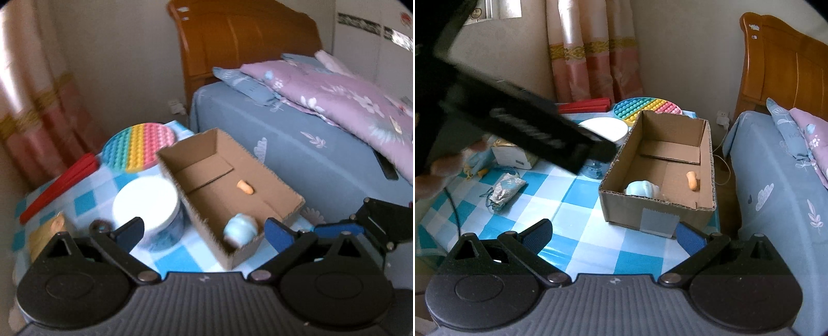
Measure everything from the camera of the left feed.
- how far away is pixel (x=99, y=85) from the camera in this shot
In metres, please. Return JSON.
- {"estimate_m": 0.893}
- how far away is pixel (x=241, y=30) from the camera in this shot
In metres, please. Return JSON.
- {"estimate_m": 1.017}
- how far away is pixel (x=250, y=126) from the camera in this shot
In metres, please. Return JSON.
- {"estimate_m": 0.795}
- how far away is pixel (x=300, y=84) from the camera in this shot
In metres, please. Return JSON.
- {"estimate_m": 0.756}
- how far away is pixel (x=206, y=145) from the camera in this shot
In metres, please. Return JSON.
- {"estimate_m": 0.390}
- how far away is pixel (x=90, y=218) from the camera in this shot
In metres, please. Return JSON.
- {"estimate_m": 0.323}
